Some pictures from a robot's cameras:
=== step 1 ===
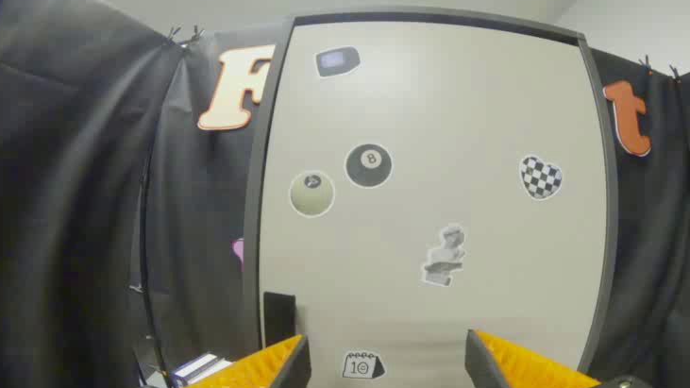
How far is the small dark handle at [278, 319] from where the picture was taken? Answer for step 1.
Close to 263 mm.
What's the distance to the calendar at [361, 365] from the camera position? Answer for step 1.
About 252 mm from the camera.
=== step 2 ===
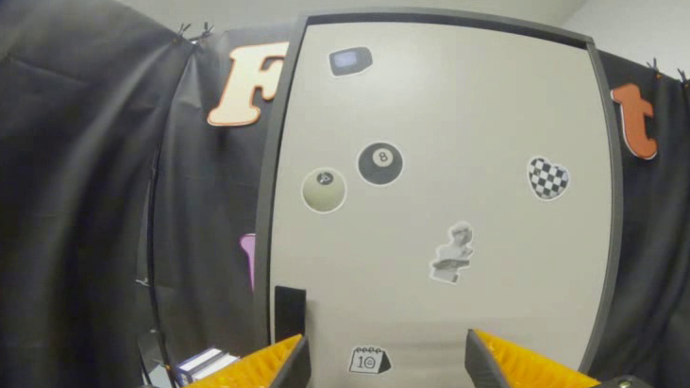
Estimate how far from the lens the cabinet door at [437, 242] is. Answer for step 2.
264 mm from the camera.
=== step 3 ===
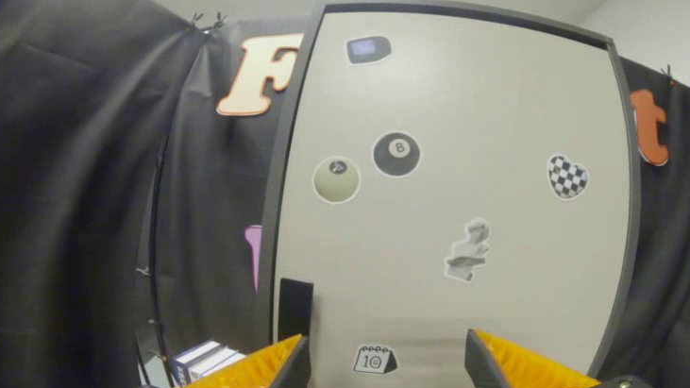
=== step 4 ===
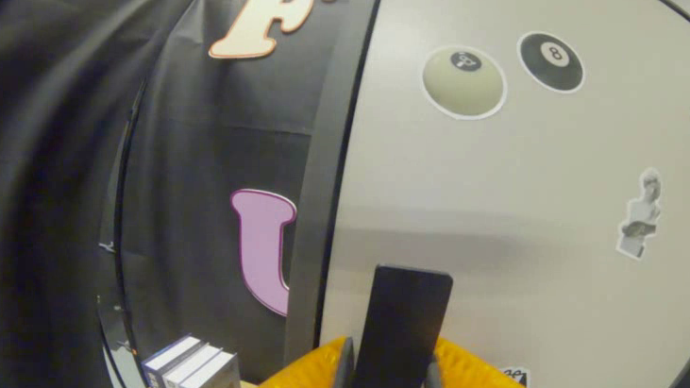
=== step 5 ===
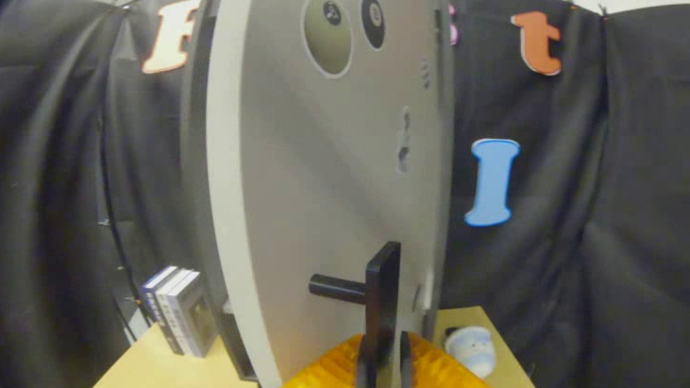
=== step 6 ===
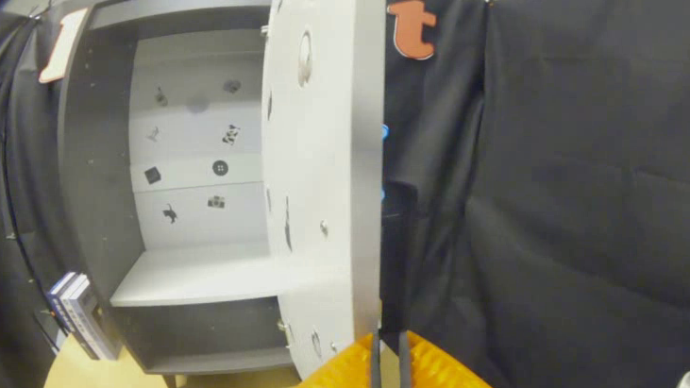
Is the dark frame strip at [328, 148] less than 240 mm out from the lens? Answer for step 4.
Yes.
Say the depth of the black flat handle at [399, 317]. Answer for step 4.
Around 105 mm.
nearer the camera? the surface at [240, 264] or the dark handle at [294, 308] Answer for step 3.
Looks like the dark handle at [294, 308].
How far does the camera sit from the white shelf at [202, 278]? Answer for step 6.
The depth is 514 mm.
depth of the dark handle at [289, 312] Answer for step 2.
That's 270 mm.
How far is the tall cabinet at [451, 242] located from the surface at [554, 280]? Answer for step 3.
~109 mm
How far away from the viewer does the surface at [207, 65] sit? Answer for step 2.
908 mm, roughly.
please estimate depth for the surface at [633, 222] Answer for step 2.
549 mm or so.
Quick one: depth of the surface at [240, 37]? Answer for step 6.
It's roughly 618 mm from the lens.
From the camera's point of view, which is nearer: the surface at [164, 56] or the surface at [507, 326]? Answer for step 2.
The surface at [507, 326] is the nearer one.
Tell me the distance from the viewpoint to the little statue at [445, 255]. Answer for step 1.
It's about 255 mm away.
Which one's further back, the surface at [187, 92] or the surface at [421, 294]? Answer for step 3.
It would be the surface at [187, 92].
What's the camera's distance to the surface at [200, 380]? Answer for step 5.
589 mm from the camera.
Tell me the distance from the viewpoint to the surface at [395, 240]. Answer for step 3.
It's roughly 263 mm from the lens.
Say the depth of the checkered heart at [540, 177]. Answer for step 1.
It's 246 mm away.
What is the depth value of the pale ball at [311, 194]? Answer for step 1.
Estimated at 290 mm.
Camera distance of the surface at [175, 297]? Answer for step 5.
Looks like 628 mm.
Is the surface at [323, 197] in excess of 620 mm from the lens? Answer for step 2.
No.
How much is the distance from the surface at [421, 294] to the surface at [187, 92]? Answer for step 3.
I get 986 mm.
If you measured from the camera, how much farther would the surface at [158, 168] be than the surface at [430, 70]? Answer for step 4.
Roughly 469 mm.
